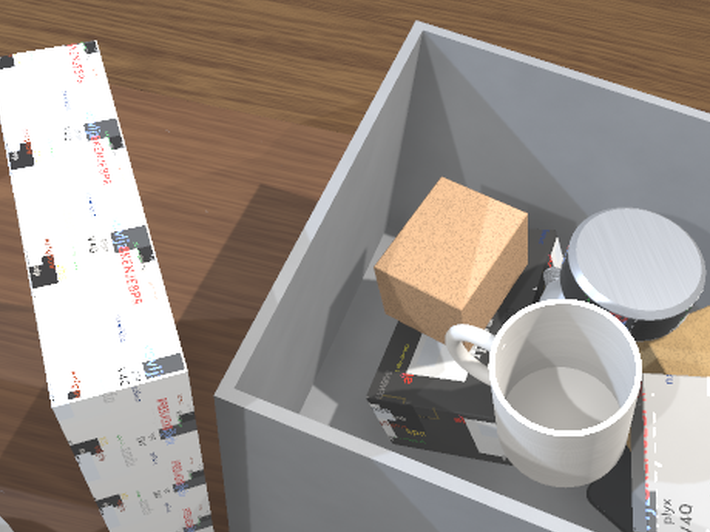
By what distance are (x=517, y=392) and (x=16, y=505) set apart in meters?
0.35

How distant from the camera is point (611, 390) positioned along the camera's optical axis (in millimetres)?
557

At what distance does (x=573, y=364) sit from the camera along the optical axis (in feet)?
1.86

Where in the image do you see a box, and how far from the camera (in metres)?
[699, 461], 0.513 metres

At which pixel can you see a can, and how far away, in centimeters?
[635,270], 55.1 centimeters

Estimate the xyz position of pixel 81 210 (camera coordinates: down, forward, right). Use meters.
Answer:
(-0.025, 0.401, -0.124)

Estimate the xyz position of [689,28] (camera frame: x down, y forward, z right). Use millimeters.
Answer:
(-536, 2012, 754)

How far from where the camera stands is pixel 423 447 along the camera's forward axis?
63.8cm

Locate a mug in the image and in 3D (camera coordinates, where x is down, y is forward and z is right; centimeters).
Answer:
(557,387), at (7.8, 56.8, 12.9)

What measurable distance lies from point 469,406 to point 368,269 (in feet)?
0.64

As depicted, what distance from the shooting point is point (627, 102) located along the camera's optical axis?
1.876ft

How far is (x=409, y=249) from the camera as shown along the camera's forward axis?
582 millimetres

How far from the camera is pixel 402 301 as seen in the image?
0.59 m

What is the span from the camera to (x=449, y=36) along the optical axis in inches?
23.08

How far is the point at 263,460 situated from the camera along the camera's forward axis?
47.0 cm
